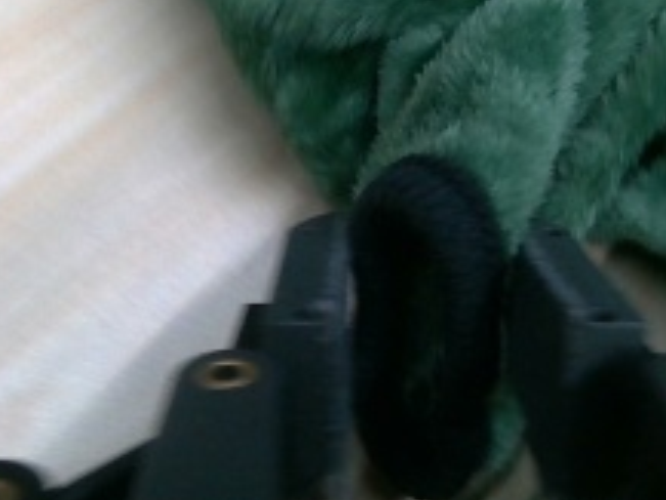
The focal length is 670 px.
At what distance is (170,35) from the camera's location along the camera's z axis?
0.149 m

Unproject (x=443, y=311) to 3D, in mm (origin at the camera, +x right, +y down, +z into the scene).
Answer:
(15, 8, 91)

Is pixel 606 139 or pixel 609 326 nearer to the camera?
pixel 609 326

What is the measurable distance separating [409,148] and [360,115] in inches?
0.97

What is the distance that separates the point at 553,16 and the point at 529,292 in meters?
0.041

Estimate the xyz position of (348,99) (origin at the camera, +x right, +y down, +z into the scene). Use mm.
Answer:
(3, -27, 118)

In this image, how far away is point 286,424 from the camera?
0.242 feet

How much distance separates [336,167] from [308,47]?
25 millimetres

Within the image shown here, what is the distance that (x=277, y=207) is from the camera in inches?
5.25

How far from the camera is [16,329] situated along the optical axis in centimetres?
11.8

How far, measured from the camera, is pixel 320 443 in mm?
77

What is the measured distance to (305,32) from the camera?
0.117 m

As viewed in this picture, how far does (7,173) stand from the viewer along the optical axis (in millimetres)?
130

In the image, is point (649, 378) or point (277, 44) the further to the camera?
point (277, 44)

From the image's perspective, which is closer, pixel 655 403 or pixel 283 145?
pixel 655 403

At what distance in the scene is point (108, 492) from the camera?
0.067 m

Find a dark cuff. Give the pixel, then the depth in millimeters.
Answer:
[425, 326], 96 millimeters

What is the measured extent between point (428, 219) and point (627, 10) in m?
0.070
